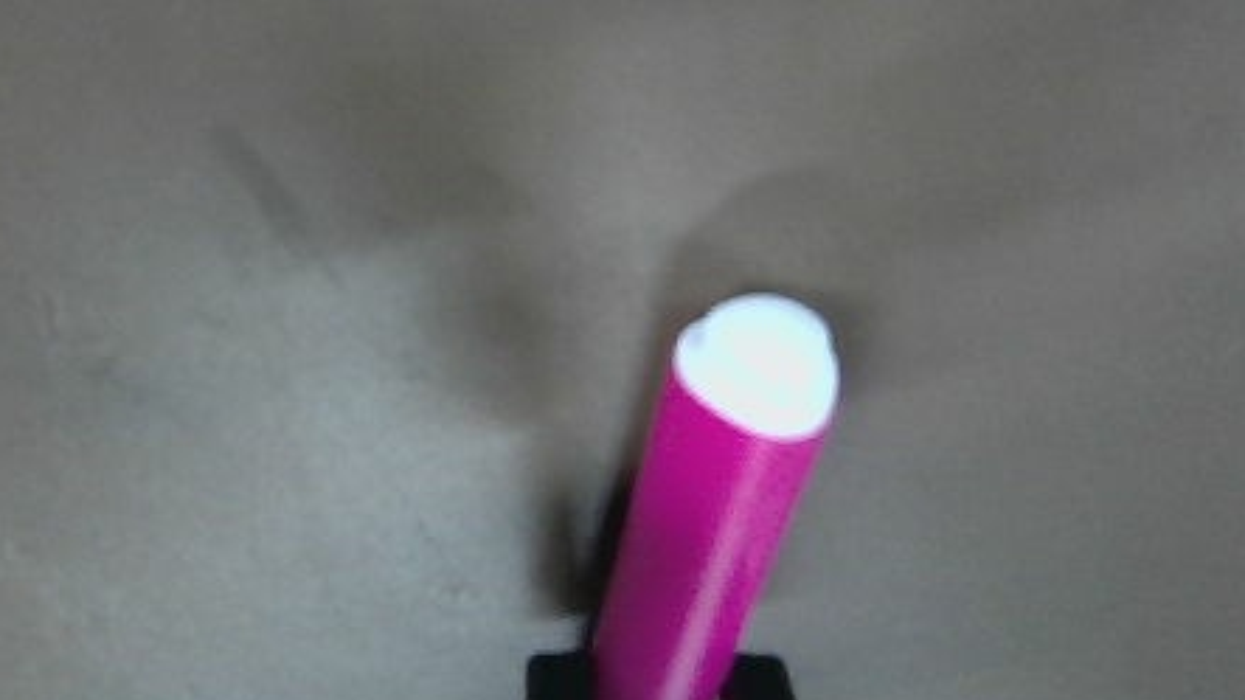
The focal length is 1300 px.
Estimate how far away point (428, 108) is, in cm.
10.8
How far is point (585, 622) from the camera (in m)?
0.156
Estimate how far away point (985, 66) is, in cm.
10.8
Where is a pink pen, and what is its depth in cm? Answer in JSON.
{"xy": [743, 409], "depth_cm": 12.0}
